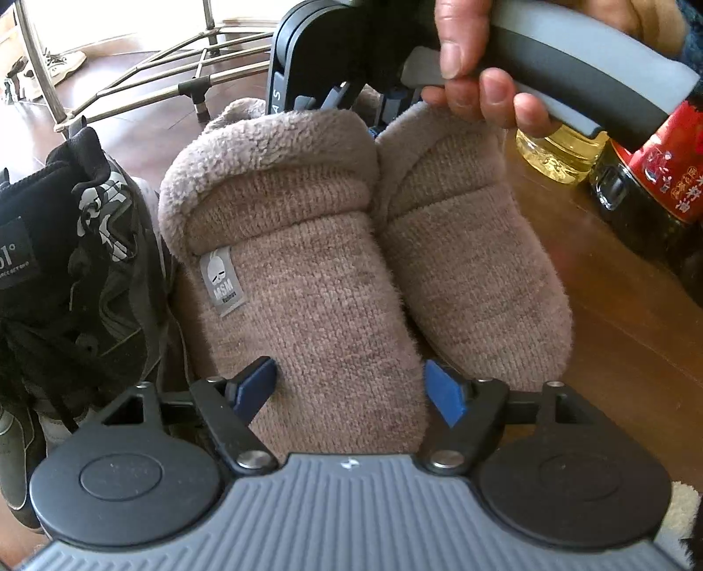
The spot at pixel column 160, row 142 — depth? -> About 32.4 centimeters.
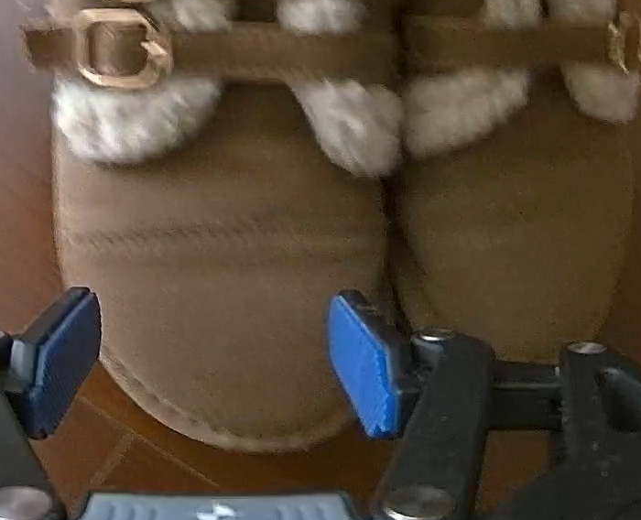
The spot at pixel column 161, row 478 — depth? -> About 28.4 centimeters.
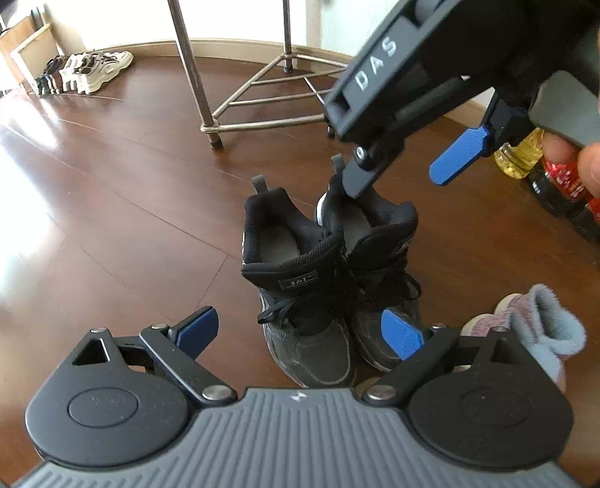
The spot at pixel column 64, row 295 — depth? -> About 41.0 centimeters.
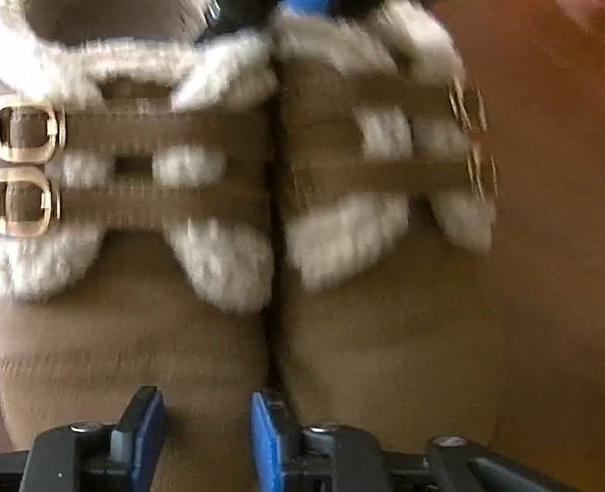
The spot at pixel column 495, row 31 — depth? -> About 33.9 centimeters.
